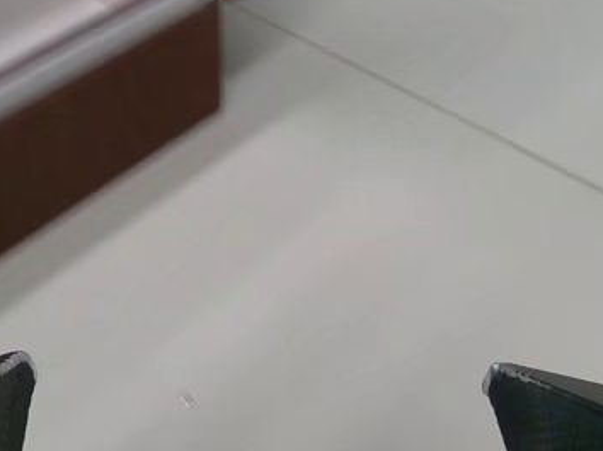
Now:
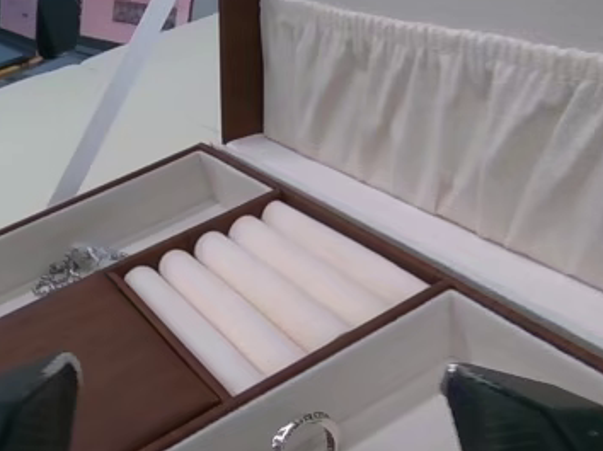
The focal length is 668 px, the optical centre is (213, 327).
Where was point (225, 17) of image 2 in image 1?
out of view
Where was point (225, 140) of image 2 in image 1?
out of view
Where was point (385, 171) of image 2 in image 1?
out of view
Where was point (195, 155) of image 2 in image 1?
out of view
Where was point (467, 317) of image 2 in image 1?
out of view
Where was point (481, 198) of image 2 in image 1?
out of view
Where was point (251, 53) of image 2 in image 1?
out of view
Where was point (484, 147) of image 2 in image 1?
out of view
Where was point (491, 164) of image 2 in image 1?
out of view
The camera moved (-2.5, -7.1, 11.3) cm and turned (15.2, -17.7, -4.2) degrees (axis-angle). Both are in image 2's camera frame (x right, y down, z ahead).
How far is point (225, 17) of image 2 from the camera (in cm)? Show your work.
Match in image 1: out of view, so can't triangulate
Estimated depth ≈ 26.3 cm
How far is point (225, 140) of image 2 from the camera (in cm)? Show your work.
Match in image 1: out of view, so can't triangulate
Estimated depth ≈ 29.1 cm
